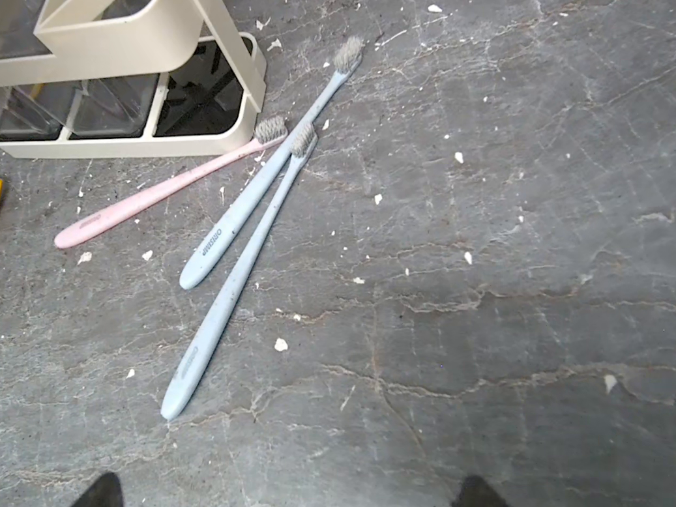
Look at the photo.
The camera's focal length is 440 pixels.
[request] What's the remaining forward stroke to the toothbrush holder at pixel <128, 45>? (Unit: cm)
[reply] Projected onto the approach axis, the distance from the fingertips to the toothbrush holder at pixel <128, 45> comes to 16.7 centimeters.
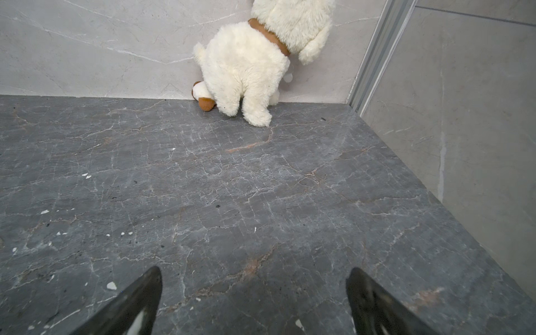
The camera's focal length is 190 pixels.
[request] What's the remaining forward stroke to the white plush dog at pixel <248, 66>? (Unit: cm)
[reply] Projected onto the approach axis, the distance from the fingertips to the white plush dog at pixel <248, 66> comes to 26.4 centimeters.
